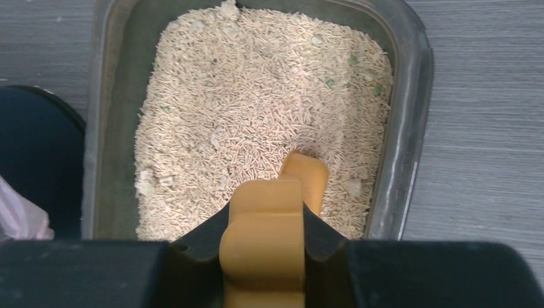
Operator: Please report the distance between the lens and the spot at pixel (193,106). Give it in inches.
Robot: Approximately 11.4 inches.
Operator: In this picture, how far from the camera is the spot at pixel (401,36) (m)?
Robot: Approximately 0.166 metres.
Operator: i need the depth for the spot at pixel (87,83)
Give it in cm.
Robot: Around 33.0 centimetres.
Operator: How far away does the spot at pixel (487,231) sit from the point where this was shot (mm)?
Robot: 266 millimetres or so.
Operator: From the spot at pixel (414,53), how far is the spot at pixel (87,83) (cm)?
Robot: It's about 33.0 centimetres.
